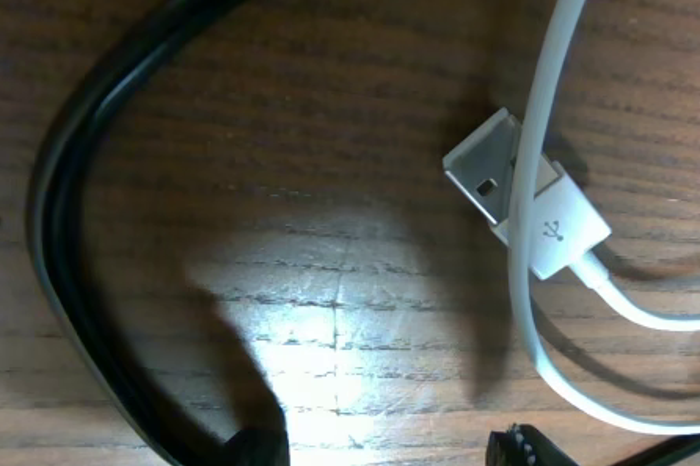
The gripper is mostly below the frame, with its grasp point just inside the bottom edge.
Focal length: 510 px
Is the gripper more to the left than the heavier-looking black curve located at (69, 302) is? -> Nope.
